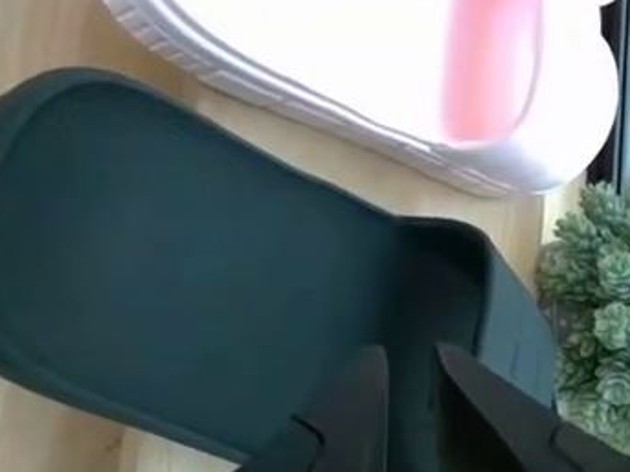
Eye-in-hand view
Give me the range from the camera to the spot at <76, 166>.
13 cm
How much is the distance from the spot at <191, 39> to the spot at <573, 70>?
15 cm
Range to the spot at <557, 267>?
29 cm
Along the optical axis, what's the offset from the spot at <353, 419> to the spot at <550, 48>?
14 cm
